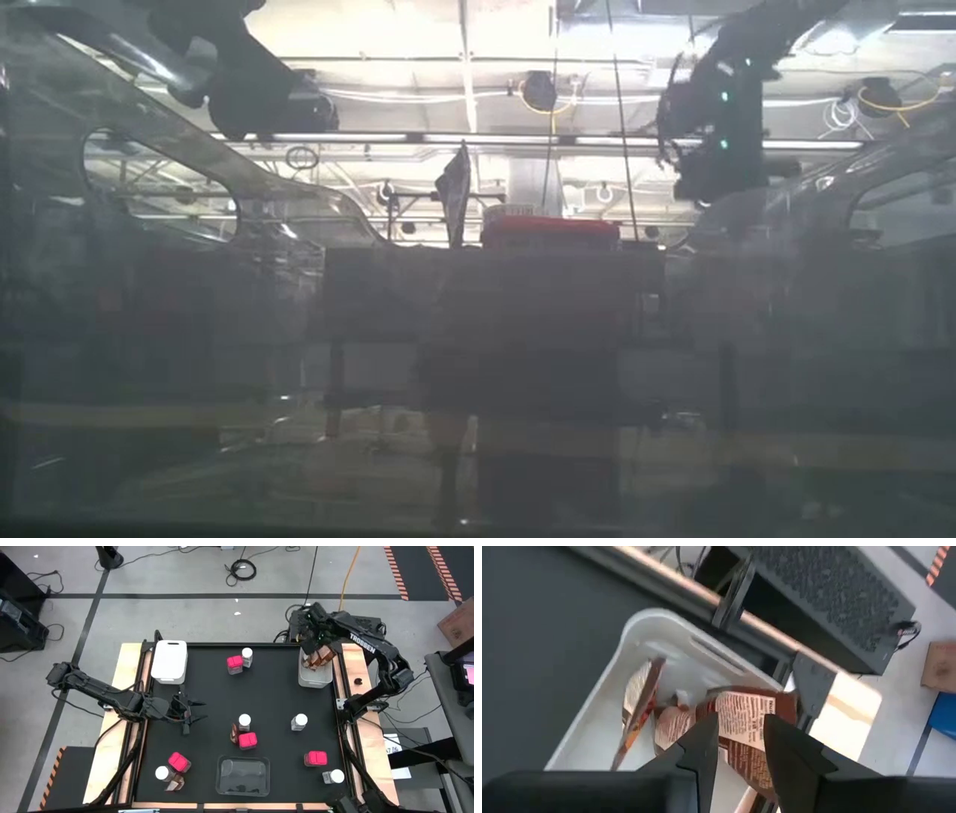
> What is the Euclidean distance between the brown spice packets at <738, 720> and the spot at pixel <935, 622>?
202.3 centimeters
> what's the real distance the spot at pixel <594, 684> to the spot at pixel <887, 618>
79.5 centimeters
> depth of the brown spice packets at <738, 720>
18.6 centimeters
> How far does the spot at pixel <887, 618> lie from the point of view of this shot?
69.9 centimeters
> Judging from the image, how far is the spot at pixel <611, 752> from the spot at pixel <591, 739>?
2.2 centimeters
> what depth is the spot at pixel <627, 769> at
23.5 centimeters
